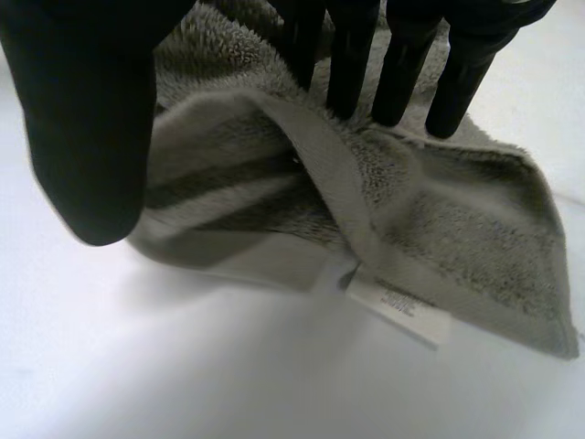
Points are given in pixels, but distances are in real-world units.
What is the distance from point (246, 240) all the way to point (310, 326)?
47 millimetres

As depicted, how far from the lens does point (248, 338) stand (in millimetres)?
153

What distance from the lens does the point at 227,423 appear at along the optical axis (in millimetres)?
139

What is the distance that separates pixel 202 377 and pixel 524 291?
0.155 m

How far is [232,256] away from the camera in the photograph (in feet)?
0.525

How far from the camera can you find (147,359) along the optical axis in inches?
5.86

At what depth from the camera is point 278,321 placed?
15.8cm

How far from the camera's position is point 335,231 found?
165 mm

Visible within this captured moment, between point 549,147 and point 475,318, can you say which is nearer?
point 475,318

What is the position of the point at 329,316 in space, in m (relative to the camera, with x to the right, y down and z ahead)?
(0.018, 0.045, 0.161)

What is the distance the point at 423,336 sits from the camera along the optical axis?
0.522 feet

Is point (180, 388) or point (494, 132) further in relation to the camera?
point (494, 132)

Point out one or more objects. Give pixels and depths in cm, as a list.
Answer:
- cloth (439, 219): 16.5 cm
- white label (398, 306): 16.5 cm

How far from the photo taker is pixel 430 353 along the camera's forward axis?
0.510 feet

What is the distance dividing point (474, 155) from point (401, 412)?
4.88 inches

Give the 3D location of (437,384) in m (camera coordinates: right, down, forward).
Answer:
(0.062, 0.070, 0.149)

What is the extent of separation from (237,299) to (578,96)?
13.71 inches
